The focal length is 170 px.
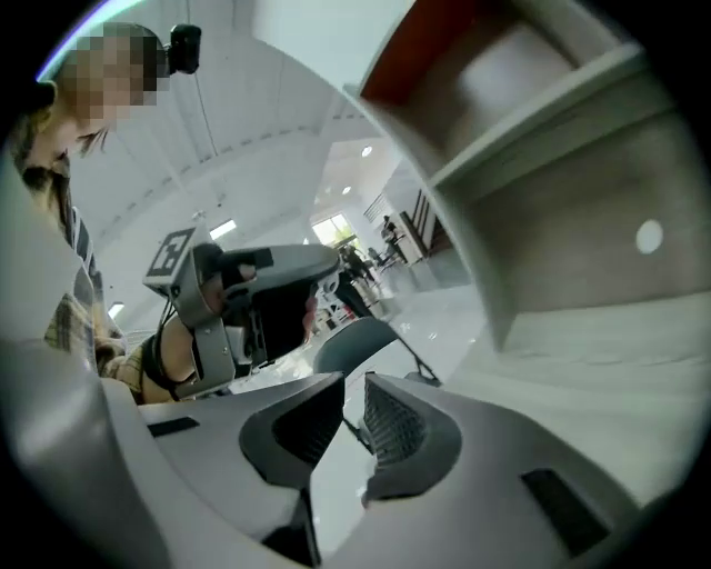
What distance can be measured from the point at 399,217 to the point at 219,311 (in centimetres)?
446.9

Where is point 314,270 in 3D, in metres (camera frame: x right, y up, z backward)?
(-0.038, 0.017, -0.152)

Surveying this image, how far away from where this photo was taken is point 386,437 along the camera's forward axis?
76 millimetres

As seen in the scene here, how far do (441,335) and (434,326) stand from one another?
0.195 metres

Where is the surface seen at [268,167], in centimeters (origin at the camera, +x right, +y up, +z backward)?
(-120.4, 168.1, -186.5)

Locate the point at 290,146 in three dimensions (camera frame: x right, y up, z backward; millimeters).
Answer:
(-858, 1886, -1738)

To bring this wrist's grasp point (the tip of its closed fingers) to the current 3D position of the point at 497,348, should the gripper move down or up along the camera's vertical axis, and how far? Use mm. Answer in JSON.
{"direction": "down", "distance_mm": 67}

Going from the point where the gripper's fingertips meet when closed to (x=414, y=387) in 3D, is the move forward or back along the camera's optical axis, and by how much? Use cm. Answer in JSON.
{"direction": "back", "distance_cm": 2.7}

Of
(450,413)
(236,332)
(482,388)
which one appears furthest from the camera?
(482,388)

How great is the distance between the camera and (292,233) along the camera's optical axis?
3.654 metres

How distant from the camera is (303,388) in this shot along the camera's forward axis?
3.09 inches

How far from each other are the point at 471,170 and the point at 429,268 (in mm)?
3263

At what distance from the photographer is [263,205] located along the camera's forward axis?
8.348 ft

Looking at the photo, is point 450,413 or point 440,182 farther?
point 440,182

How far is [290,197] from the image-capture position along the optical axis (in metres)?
2.792

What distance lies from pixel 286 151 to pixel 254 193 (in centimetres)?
82.7

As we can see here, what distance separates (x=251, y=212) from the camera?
8.270 feet

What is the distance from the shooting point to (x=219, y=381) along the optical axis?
103mm

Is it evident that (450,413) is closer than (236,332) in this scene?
Yes

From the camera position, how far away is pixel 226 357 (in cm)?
11.1

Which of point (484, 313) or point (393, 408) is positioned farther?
point (484, 313)

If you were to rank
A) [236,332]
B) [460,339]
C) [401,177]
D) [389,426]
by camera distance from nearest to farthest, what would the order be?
[389,426] < [236,332] < [460,339] < [401,177]

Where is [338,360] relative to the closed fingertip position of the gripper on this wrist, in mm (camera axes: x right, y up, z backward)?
(-72, -275, -622)

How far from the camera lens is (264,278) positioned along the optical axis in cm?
13.0

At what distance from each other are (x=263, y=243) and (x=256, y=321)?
3806mm

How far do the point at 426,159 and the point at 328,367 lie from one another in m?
0.790

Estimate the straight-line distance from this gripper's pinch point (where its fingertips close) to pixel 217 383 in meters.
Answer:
0.109
